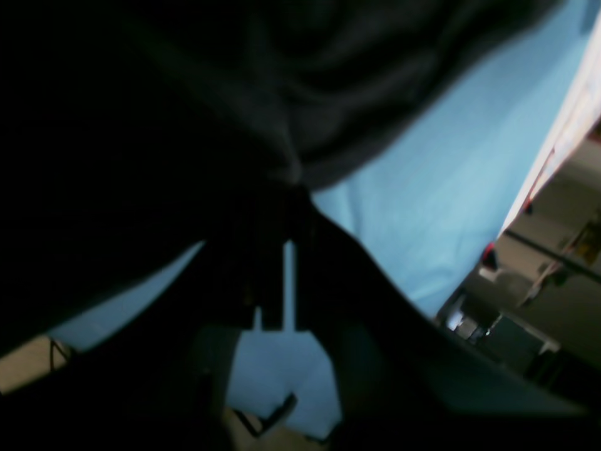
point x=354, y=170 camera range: 225 millimetres
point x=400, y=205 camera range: 328 millimetres
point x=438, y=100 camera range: 236 millimetres
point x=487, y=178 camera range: 520 millimetres
